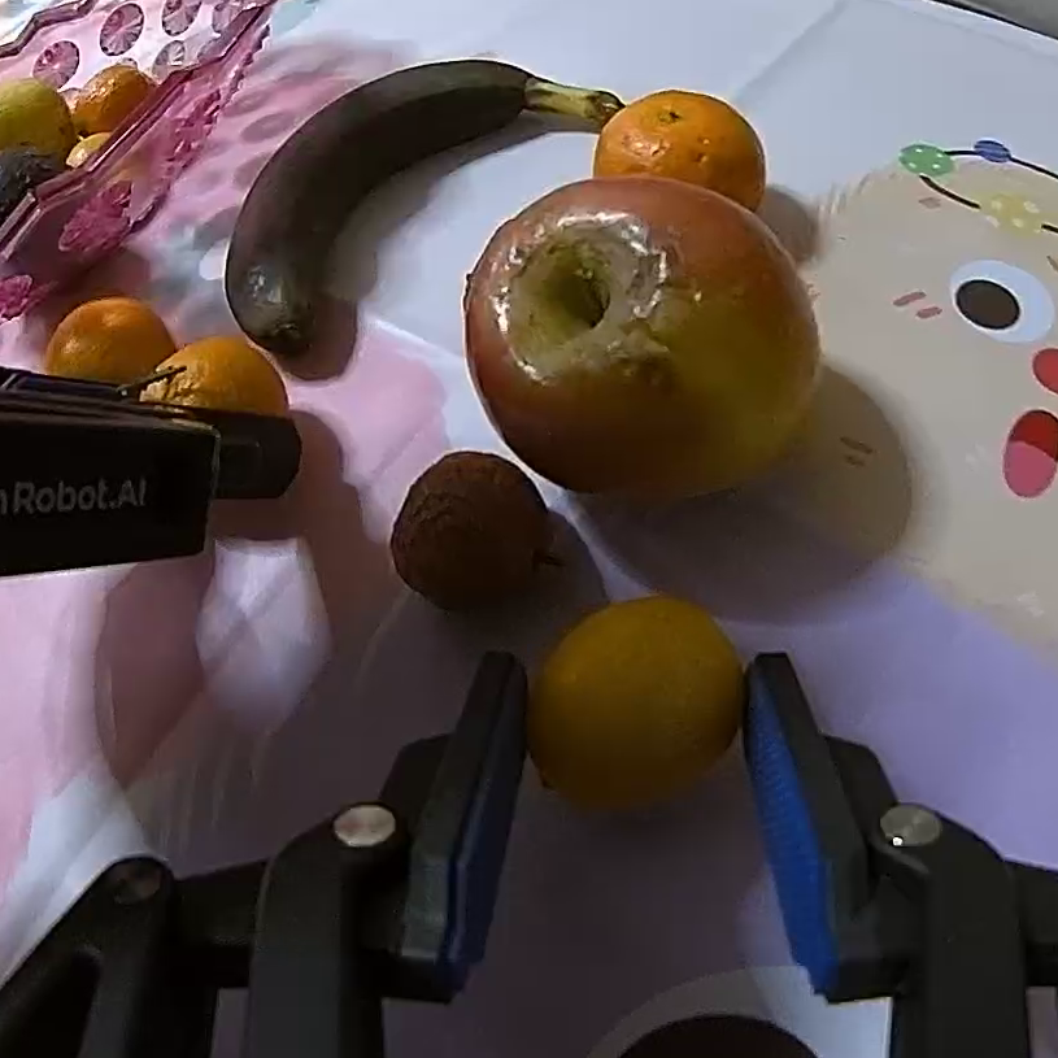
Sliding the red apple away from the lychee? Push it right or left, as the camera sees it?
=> Right.
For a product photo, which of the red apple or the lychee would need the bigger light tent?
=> The red apple.
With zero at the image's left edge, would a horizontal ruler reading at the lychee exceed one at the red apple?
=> No.
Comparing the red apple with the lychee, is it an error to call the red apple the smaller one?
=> Yes.
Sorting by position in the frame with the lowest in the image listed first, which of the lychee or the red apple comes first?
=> The lychee.
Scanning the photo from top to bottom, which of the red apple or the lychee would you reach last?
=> The lychee.
